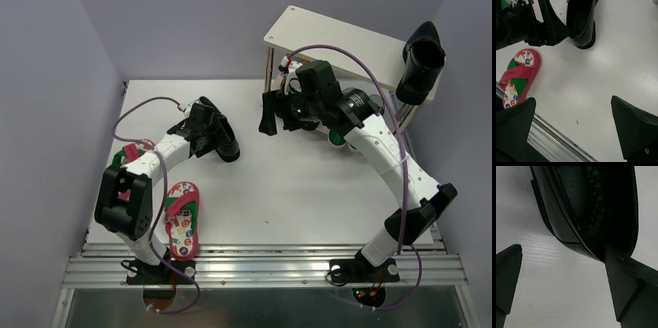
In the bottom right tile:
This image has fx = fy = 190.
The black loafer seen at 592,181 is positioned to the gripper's right.
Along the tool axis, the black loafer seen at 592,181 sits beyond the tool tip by 8.0 cm.
